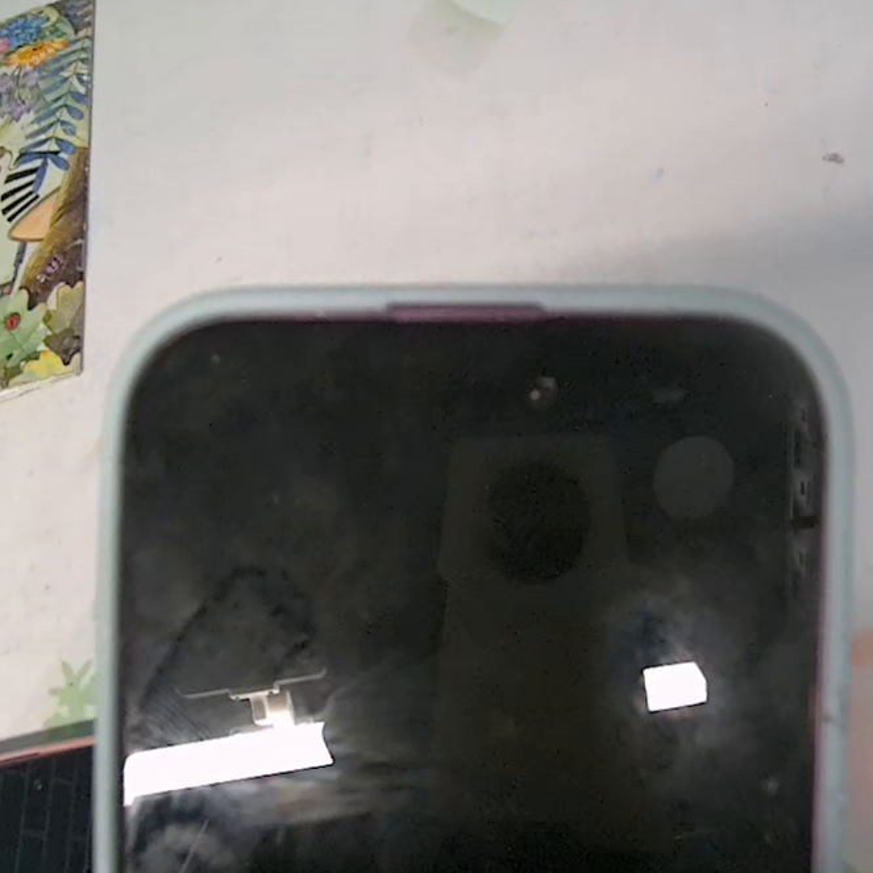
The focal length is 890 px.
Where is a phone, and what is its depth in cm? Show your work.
Position in the image: (468, 732)
Opposite edges: (96, 792), (839, 792)
Apparent size = 839 - 96 = 743 px
Real size: about 6.8 cm
Depth = focal length * real size / apparent size = 890 * 6.8 / 743 = 8.1 cm
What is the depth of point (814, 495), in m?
0.080
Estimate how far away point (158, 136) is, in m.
0.336
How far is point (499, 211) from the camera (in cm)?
27.2
